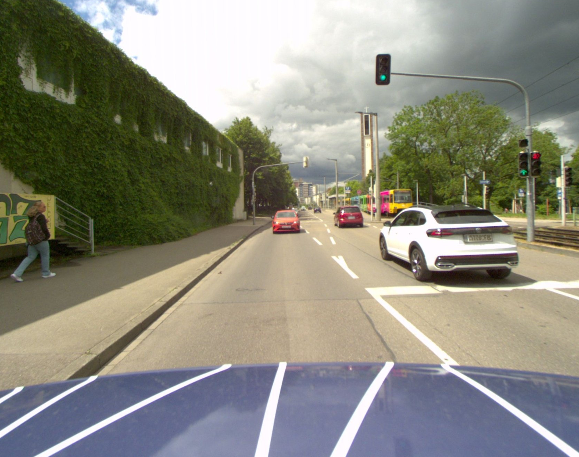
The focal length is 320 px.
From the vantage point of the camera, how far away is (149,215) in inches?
548

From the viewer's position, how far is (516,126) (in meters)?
44.4

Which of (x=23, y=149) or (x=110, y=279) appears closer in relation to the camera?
(x=110, y=279)

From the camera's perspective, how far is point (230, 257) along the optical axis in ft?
38.2

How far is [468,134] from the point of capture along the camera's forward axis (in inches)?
1706

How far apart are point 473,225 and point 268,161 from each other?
40586mm

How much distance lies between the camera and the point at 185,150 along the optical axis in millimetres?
19295

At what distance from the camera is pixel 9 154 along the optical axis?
326 inches

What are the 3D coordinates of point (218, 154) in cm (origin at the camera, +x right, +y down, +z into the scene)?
(-619, -647, 2675)

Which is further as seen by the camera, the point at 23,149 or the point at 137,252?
the point at 137,252

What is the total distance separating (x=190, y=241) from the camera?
1509cm

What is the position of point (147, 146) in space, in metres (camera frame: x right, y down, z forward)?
(-6.94, -4.02, 15.02)

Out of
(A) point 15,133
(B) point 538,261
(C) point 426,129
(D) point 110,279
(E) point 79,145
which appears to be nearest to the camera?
(B) point 538,261

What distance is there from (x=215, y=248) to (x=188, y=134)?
1098 cm

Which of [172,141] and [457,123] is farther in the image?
[457,123]

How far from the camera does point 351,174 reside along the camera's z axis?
54.6m

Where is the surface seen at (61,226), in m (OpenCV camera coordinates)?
(-7.64, -0.10, 10.42)

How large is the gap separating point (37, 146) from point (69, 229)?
2858 mm

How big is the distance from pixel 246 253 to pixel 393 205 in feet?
107

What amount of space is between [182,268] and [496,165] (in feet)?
151

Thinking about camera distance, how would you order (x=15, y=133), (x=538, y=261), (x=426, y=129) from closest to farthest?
(x=538, y=261) → (x=15, y=133) → (x=426, y=129)

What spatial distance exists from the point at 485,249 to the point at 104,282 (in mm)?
7497

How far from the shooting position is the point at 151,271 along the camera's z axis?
8.39 metres
